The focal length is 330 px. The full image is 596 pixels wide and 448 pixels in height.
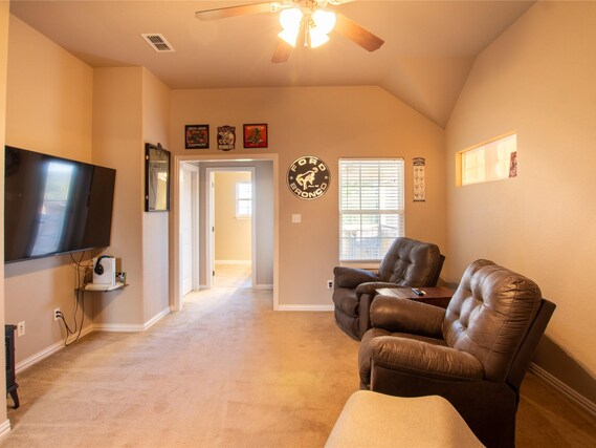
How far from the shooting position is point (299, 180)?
4270 millimetres

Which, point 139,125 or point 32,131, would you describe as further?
point 139,125

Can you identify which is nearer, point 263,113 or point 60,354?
point 60,354

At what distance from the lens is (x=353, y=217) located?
4345 millimetres

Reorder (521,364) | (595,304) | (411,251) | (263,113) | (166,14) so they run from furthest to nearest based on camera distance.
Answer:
(263,113)
(411,251)
(166,14)
(595,304)
(521,364)

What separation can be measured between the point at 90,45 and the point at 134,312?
2.68 metres

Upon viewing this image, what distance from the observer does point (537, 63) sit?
255 cm

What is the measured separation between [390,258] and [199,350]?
221cm

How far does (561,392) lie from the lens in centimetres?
236

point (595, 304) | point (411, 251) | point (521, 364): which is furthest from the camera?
point (411, 251)

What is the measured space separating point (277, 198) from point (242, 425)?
8.96ft

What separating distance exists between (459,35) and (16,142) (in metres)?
3.87

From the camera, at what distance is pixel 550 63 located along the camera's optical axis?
7.95 ft

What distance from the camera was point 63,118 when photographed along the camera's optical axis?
3.19 m

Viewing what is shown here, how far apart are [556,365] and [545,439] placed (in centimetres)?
74

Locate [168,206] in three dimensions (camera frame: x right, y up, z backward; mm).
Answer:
(-1635, 223, -4184)

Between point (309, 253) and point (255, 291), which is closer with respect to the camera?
point (309, 253)

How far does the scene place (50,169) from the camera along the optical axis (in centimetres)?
262

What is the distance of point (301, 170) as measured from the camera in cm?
427

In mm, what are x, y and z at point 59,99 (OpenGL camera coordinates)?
(-2255, 1175, -3130)

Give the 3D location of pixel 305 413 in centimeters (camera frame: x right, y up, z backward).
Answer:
(5, -120, -212)

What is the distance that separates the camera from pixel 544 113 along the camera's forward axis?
2.50m

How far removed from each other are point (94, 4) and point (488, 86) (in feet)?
11.3
